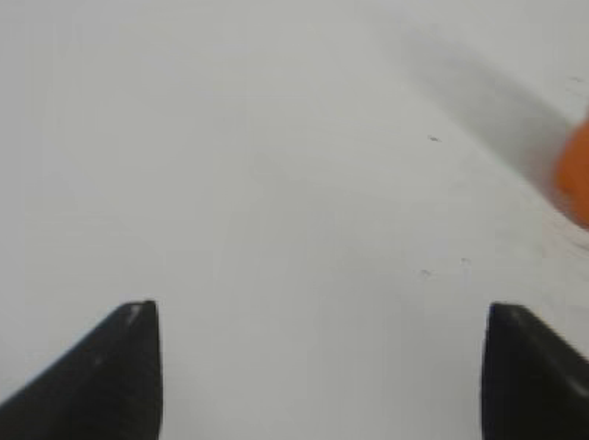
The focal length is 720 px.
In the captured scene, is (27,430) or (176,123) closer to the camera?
(27,430)

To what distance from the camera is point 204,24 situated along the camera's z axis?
1.429ft

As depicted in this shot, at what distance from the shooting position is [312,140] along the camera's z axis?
362mm

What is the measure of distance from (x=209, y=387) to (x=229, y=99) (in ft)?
0.568

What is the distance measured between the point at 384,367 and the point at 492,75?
0.215 m

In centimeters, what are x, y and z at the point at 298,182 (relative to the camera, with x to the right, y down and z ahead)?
(0.2, -1.8, 33.9)

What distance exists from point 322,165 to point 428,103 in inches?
3.20

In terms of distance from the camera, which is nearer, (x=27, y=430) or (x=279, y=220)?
(x=27, y=430)

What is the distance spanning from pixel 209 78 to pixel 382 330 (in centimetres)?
18.4

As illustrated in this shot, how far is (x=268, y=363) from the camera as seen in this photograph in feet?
0.885

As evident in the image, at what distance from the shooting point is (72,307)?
0.283 metres

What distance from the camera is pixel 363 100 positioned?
0.388 meters

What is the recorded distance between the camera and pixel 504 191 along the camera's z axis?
344 mm

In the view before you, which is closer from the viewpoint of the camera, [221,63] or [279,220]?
[279,220]

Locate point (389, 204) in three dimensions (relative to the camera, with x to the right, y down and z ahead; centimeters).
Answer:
(4.4, -0.7, 33.2)

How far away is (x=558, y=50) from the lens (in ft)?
1.426

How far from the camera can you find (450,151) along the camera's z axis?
14.22 inches

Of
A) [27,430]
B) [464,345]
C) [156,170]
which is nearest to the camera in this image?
[27,430]

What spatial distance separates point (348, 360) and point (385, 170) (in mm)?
109

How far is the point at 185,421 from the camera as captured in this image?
0.253 m

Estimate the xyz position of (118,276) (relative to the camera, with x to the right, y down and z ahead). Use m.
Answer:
(-0.071, 0.022, 0.295)

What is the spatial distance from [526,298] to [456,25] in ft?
0.715

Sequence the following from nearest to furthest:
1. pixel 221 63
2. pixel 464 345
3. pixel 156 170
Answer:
pixel 464 345 < pixel 156 170 < pixel 221 63
